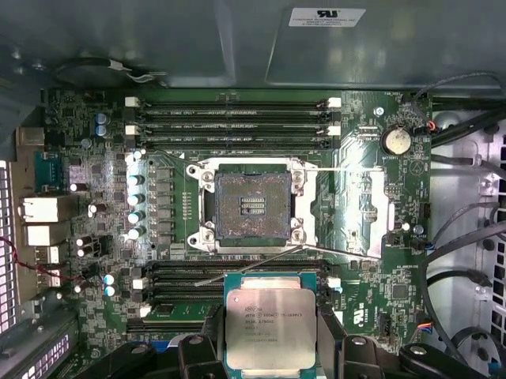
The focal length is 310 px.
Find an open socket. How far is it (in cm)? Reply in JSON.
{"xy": [253, 207], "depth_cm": 24.7}
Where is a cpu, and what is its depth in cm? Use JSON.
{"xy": [271, 322], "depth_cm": 14.8}
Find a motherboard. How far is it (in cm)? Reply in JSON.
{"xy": [412, 261], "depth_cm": 25.7}
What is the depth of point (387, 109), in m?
0.25
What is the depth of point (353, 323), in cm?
25.9
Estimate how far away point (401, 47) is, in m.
0.17
